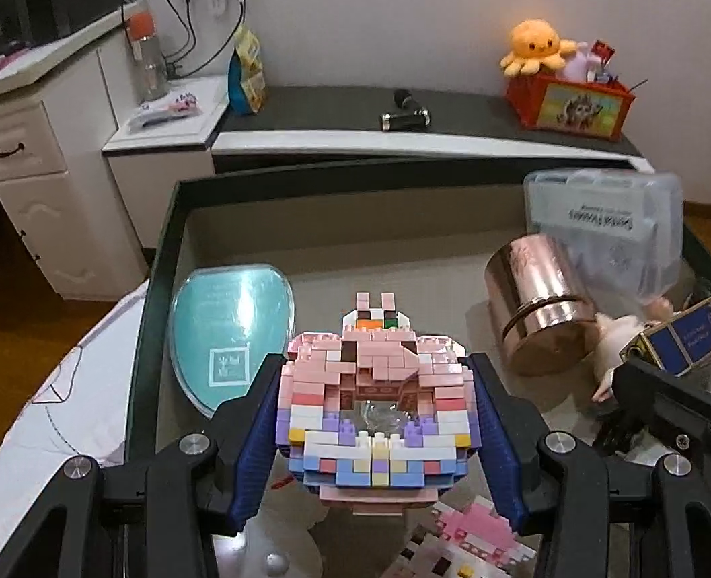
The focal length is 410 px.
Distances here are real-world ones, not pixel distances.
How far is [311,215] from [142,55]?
3.529ft

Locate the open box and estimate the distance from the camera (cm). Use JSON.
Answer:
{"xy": [167, 244], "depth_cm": 17.2}

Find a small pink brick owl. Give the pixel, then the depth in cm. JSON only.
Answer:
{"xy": [456, 574], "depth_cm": 11.0}

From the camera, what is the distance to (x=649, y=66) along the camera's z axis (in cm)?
98.4

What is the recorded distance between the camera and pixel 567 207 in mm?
191

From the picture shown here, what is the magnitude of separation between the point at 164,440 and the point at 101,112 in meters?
1.033

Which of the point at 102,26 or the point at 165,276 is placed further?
the point at 102,26

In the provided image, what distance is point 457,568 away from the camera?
0.112m

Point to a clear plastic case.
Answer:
(604, 224)

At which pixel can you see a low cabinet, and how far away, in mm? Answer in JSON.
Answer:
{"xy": [422, 136], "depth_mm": 935}

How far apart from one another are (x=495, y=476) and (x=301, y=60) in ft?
4.037

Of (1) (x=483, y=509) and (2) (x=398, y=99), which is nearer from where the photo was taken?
(1) (x=483, y=509)

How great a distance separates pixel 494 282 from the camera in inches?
7.66

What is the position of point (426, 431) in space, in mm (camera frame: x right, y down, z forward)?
(17, 34, 94)

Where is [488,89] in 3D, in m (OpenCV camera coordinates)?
(0.406, -0.608, 1.122)

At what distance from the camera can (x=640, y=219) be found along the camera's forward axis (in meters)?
0.153

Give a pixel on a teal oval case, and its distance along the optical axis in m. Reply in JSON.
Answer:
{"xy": [231, 324], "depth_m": 0.161}

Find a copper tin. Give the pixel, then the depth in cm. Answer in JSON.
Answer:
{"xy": [540, 311], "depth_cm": 16.4}

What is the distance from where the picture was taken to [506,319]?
18.0 cm

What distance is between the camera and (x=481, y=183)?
0.732ft

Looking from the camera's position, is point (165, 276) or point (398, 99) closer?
point (165, 276)

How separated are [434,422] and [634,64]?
1478mm

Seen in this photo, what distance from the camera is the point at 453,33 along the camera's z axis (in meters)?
0.995
